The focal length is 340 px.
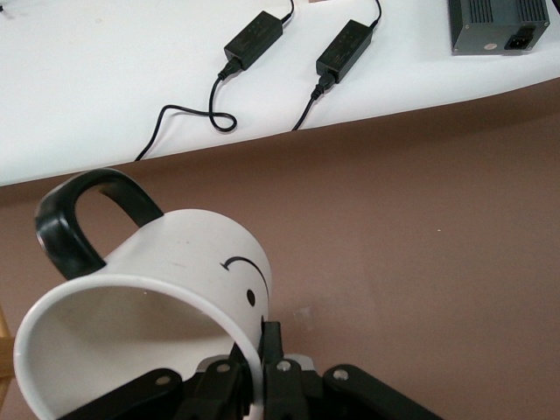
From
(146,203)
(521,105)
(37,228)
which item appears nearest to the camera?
(37,228)

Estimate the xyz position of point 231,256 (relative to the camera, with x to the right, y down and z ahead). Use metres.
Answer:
(-0.023, 0.019, 0.154)

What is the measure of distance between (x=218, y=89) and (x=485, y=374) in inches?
22.42

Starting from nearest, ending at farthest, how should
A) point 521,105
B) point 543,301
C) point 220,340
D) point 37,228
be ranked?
point 37,228 < point 220,340 < point 543,301 < point 521,105

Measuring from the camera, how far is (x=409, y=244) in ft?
1.493

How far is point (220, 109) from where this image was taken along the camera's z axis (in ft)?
1.884

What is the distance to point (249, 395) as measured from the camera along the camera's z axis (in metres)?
0.130

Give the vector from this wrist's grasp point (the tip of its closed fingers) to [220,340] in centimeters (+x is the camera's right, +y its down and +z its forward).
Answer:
(-2.6, 1.1, 3.0)

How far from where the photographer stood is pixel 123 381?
0.172 metres

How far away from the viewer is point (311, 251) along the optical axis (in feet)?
1.532

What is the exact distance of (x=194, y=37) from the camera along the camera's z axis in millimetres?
640

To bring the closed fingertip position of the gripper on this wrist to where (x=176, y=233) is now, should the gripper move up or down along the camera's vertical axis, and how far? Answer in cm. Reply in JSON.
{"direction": "up", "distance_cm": 5.4}

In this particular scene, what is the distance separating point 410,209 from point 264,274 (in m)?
0.351

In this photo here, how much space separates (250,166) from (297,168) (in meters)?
0.073

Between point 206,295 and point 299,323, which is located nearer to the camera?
point 206,295

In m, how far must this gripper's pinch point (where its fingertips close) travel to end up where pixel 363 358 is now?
0.296

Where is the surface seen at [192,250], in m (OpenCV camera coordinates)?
(-0.038, 0.015, 0.140)

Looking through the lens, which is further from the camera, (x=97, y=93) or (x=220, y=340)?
(x=97, y=93)

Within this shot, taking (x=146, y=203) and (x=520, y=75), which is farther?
(x=520, y=75)

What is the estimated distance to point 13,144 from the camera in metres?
0.599

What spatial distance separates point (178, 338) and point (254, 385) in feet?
0.271

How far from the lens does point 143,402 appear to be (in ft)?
0.323

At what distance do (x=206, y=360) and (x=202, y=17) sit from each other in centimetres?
69.6

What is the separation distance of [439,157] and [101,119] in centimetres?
56.8

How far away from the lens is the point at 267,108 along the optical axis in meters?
0.565

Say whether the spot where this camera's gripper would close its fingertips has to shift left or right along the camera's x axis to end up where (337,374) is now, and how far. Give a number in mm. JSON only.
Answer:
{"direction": "right", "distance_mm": 28}

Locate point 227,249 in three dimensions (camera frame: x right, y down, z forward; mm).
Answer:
(-26, 17, 156)
